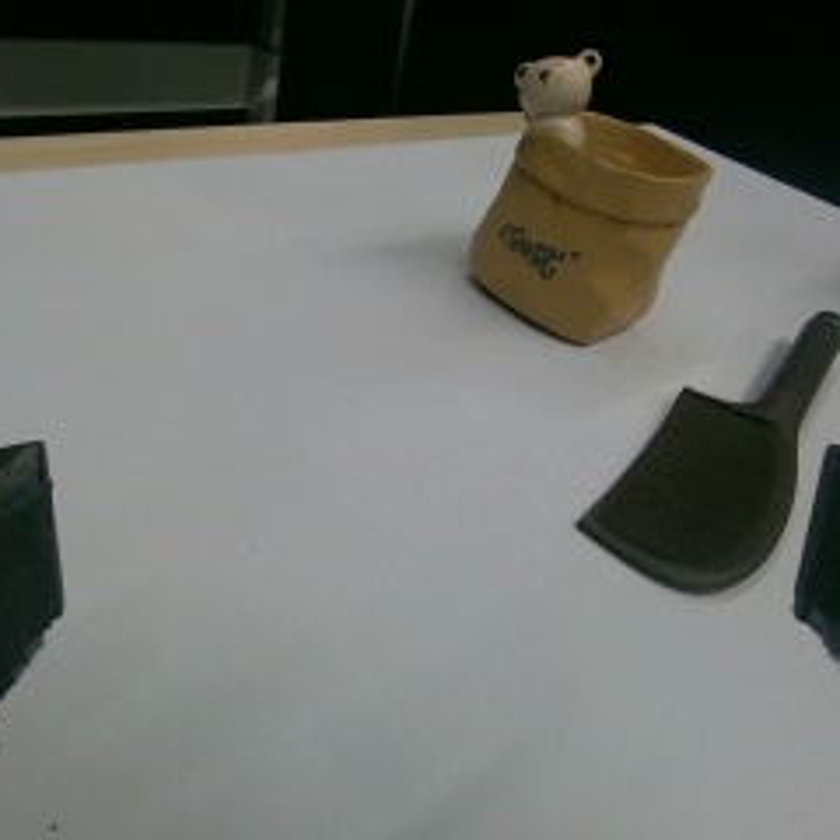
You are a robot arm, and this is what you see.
(1) is the small tan pouch @ 593,204 over 200 millimetres wide
True or false?
Solution: False
(2) How much distance separates the camera from the dark brown flat-headed brush @ 687,516, in millimetres?
Solution: 244
(3) What's the straight distance from the small tan pouch @ 593,204 over to the dark brown flat-headed brush @ 687,516, in millimetres?
Solution: 127
